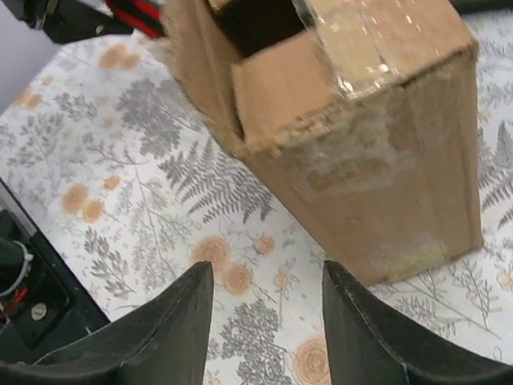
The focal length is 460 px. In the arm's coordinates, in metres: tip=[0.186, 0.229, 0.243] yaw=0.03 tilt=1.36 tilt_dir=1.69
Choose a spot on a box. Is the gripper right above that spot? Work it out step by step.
Box: pixel (335, 86)
Going straight down, the gripper lands at: (393, 369)
Error right in the picture: about 0.023 m, after correcting for the viewing angle (in raw pixels, the point is left of the landing spot)
Error up in the picture: about 0.079 m
Picture right, in the arm's axes = (cos(yaw), sin(yaw)) = (cos(0.03), sin(0.03)) = (1.000, 0.030)
Picture up, in the arm's axes = (-sin(yaw), cos(yaw)) = (-0.030, 1.000)
Move = error right * picture right + error up * picture up = 0.023 * (1.000, 0.030) + 0.079 * (-0.030, 1.000) = (0.021, 0.080) m
Goal = tip + move = (0.186, 0.229) + (0.021, 0.080) = (0.207, 0.309) m
Length of the move = sqrt(0.021^2 + 0.080^2) = 0.083 m
Lined up (within 0.02 m)? 0.083 >= 0.02, so no
